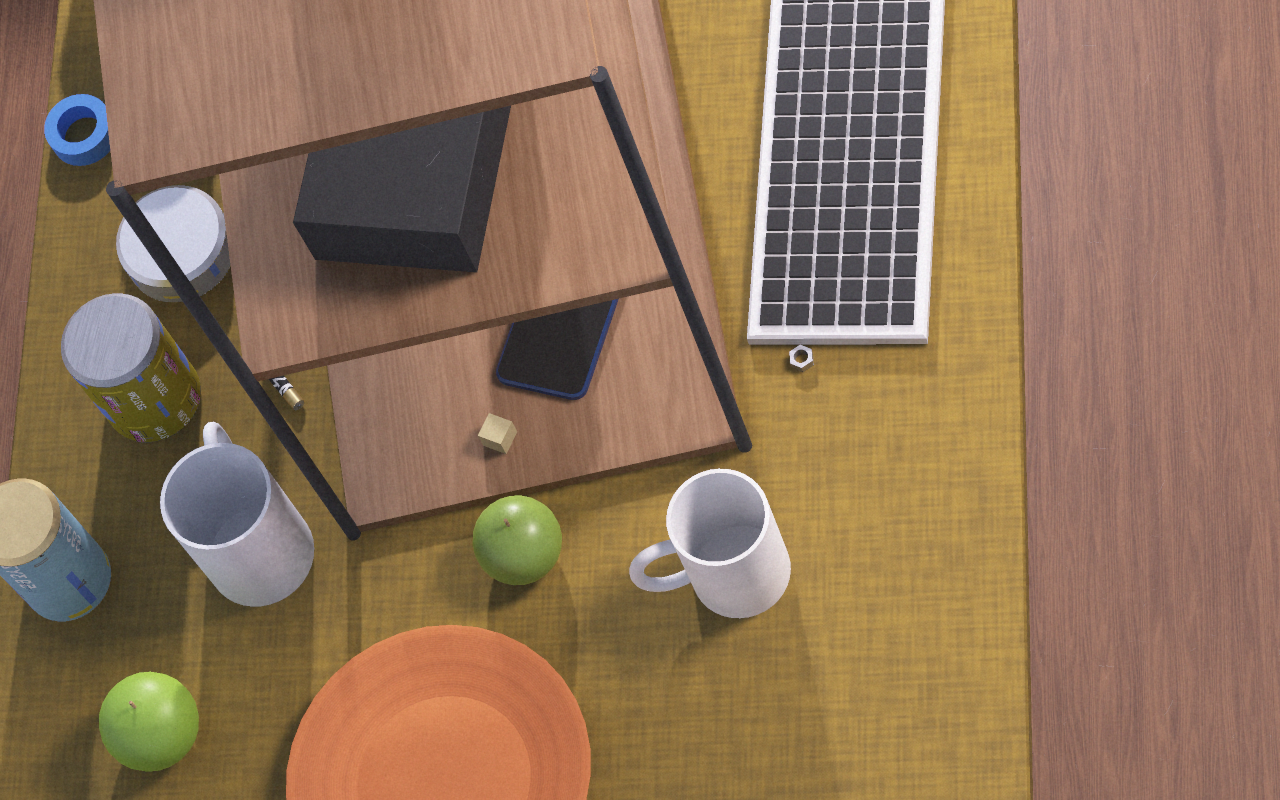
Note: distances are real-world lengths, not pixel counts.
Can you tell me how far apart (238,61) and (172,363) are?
0.52 meters

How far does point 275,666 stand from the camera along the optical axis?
2530 mm

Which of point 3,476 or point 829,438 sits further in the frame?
point 3,476

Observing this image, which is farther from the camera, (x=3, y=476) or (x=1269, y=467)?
(x=3, y=476)

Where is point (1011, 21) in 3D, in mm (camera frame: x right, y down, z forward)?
(276, -281, 2632)

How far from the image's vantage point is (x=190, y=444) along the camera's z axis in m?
2.61

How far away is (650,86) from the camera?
265.1 centimetres

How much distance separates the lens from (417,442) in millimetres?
2568

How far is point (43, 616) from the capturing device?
8.432ft

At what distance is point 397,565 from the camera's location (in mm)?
2544

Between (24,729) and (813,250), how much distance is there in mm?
666

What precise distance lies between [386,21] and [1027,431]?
1.56 meters

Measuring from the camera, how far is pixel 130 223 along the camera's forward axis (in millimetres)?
2092

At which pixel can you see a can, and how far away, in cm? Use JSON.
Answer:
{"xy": [49, 553], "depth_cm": 247.4}

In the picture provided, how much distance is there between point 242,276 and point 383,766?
0.38 meters

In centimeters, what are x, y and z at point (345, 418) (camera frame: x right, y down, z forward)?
(-21.5, 1.4, 258.6)

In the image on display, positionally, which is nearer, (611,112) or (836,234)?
(611,112)

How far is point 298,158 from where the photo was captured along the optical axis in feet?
7.76
